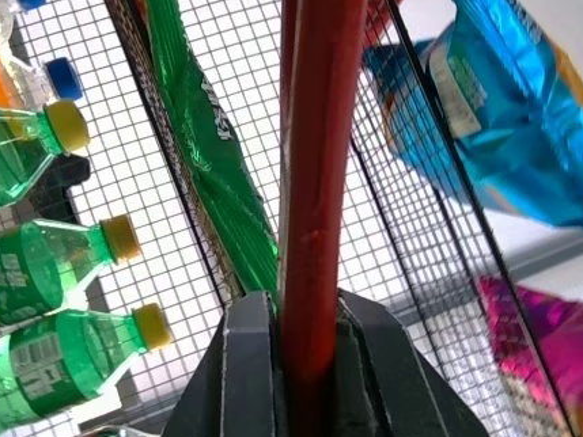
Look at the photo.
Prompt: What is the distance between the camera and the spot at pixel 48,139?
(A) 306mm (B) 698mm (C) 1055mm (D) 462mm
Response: (A) 306mm

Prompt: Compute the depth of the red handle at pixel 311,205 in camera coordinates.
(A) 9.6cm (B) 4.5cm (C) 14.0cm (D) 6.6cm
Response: (D) 6.6cm

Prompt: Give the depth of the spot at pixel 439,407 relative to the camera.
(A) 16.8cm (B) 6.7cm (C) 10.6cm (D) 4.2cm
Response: (B) 6.7cm

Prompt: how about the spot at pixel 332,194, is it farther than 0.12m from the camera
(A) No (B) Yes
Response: (A) No

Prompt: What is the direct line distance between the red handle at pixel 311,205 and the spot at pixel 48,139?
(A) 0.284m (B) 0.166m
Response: (A) 0.284m

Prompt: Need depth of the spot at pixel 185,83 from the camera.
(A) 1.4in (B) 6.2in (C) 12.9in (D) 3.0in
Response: (B) 6.2in

